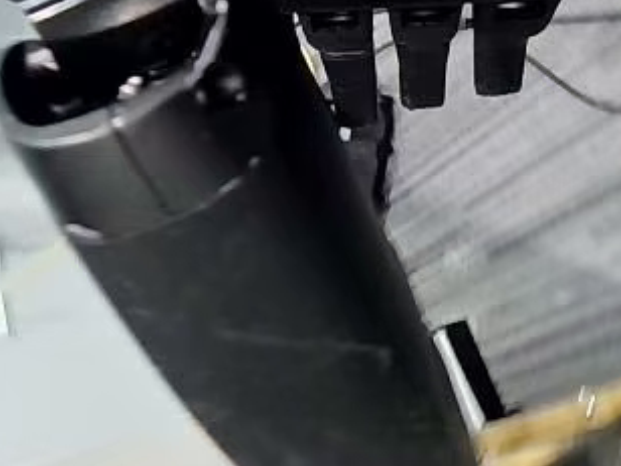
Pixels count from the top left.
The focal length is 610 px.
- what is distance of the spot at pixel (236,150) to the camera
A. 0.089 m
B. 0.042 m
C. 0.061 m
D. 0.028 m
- C
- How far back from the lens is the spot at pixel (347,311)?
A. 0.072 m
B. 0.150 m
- A
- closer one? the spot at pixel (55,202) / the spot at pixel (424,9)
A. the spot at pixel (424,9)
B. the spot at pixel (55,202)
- B
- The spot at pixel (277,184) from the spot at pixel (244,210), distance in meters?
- 0.004 m
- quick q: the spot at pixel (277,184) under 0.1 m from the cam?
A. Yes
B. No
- A
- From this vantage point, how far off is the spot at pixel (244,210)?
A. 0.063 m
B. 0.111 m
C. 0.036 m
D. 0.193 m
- A
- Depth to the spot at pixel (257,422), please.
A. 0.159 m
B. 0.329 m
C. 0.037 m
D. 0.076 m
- D
